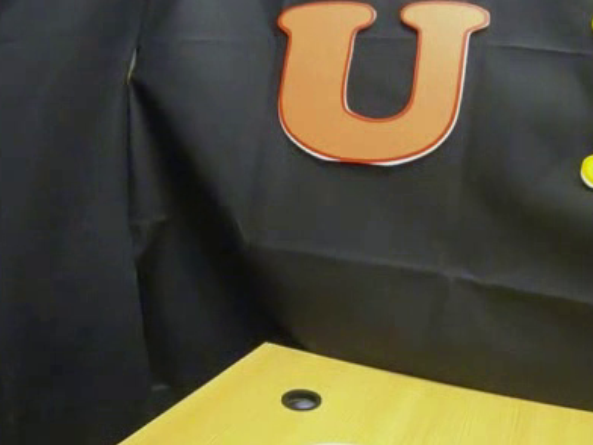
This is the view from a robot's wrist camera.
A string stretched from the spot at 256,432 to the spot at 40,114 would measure 0.580 m.
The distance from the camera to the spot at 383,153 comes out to 0.623 m.
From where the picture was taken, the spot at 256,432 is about 0.482 m away.
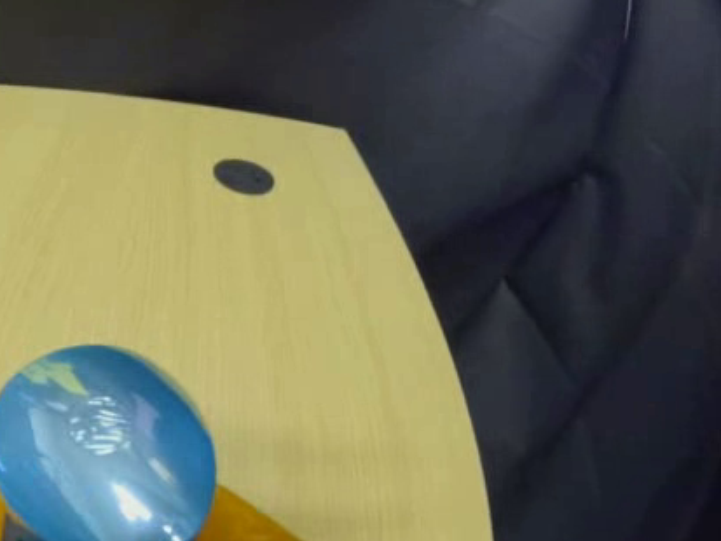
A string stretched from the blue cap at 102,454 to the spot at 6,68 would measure 0.639 m.
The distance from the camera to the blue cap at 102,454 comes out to 0.079 m.
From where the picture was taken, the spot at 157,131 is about 0.526 m away.
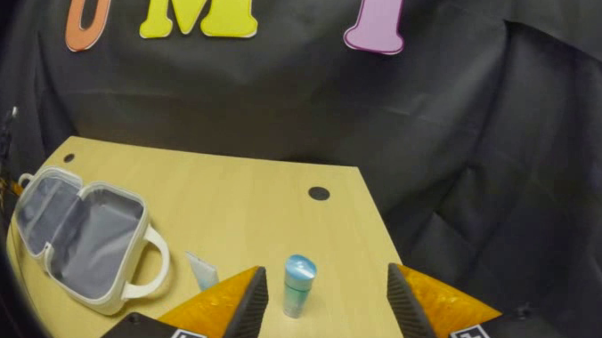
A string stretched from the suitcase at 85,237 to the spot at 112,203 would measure 0.103 m.
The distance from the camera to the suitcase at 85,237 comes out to 0.404 m.
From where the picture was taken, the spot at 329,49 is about 0.667 m away.
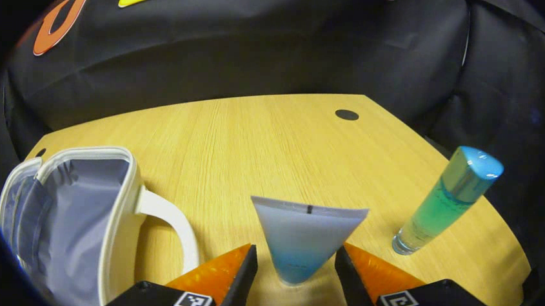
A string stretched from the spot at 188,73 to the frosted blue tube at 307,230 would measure 0.460 m.
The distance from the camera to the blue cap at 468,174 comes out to 0.088 m.
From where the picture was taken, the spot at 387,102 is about 0.549 m away.
